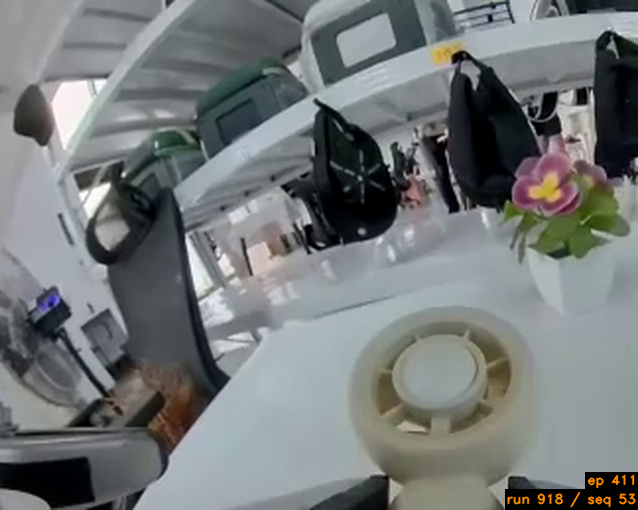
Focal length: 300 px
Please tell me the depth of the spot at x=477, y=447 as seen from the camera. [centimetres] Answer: 6.5 centimetres
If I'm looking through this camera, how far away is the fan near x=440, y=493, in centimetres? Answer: 6.3 centimetres
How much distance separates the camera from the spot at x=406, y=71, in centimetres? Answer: 51.6 centimetres
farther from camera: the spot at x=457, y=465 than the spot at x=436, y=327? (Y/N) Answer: N
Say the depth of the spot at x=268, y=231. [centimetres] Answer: 266.7 centimetres
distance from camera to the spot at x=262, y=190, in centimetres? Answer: 142.7 centimetres
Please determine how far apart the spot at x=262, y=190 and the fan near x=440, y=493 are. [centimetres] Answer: 143.7 centimetres
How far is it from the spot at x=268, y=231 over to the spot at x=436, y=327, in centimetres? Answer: 261.4 centimetres
